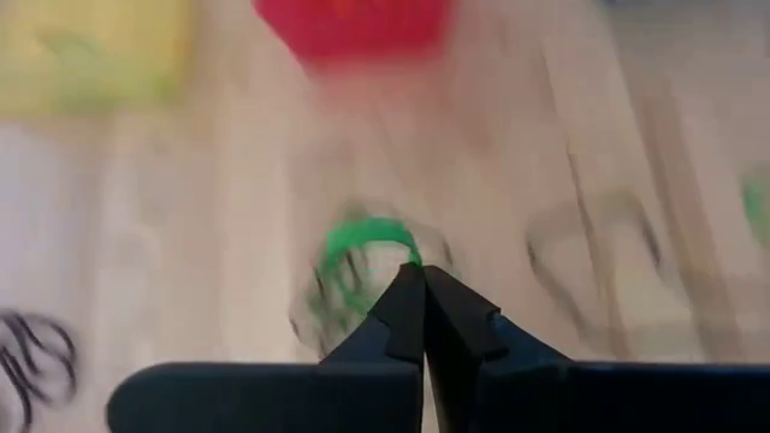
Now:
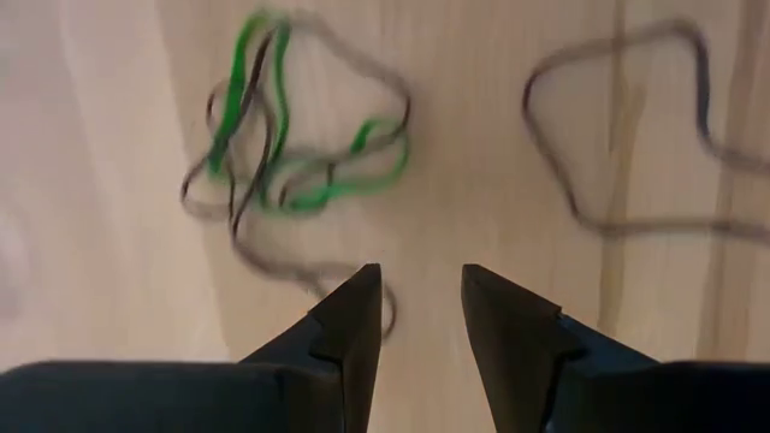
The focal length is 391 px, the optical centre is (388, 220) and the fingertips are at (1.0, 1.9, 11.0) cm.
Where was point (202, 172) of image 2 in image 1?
[301, 304]
